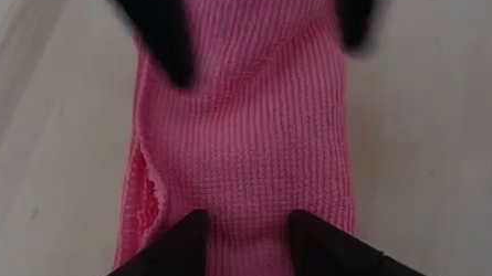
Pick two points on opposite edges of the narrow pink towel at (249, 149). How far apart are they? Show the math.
True size ≈ 7.4 cm
Endpoints: (132, 140), (347, 158)
Size in pixels = sqrt((347 - 132)^2 + (158 - 140)^2) = 216 px
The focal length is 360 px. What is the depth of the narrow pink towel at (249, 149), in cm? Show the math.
Depth = focal length * true size / size in pixels = 360 * 7.4 / 216 = 12.3 cm
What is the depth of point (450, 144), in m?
0.125
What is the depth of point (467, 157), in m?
0.122
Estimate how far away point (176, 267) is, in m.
0.069
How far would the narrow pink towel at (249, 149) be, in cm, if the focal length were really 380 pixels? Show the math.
Depth = focal length * true size / size in pixels = 380 * 7.4 / 216 = 13.0 cm
